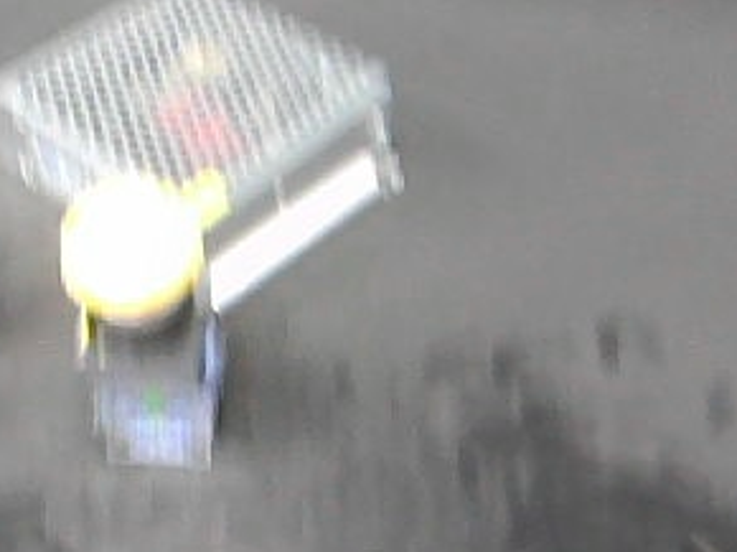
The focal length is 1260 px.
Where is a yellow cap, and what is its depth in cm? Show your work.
Position in the image: (130, 232)
Endpoints: (62, 250), (202, 250)
Size in pixels = 202 - 62 = 140 px
True size ≈ 3.8 cm
Depth = focal length · true size / size in pixels = 1260 · 3.8 / 140 = 34.2 cm
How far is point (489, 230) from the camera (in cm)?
44.7
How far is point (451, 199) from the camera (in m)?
0.46
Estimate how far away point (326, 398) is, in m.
0.40
